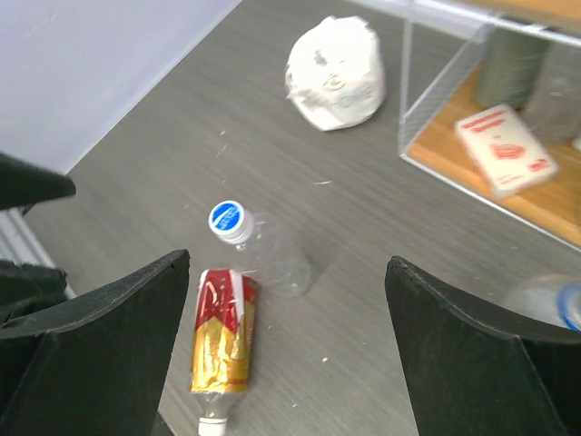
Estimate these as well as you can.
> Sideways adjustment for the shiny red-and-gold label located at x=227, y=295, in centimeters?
Left: 7.4 centimeters.
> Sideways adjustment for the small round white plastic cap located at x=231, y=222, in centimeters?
Left: 4.6 centimeters.
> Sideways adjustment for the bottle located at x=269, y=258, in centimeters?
Left: 1.8 centimeters.
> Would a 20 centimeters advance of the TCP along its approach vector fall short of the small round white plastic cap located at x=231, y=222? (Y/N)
N.
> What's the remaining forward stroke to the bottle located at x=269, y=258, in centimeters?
Around 9.9 centimeters.
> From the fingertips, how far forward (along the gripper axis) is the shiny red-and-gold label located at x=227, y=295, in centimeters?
Around 11.6 centimeters.
